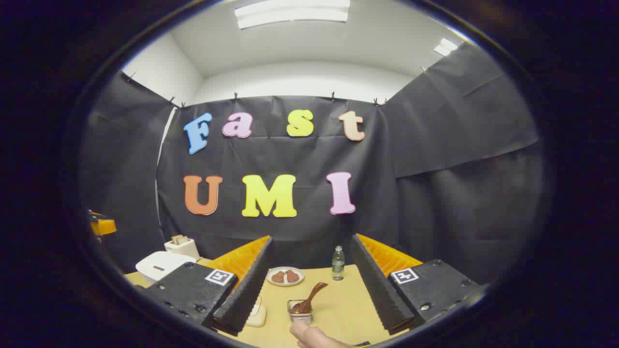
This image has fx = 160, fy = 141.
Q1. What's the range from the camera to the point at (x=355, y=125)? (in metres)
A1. 1.109

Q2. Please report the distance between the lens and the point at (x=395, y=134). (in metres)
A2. 1.025

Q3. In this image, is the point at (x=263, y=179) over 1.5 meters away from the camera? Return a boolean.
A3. false

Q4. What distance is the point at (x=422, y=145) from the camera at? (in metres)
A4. 0.767

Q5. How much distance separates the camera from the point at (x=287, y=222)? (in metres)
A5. 0.915

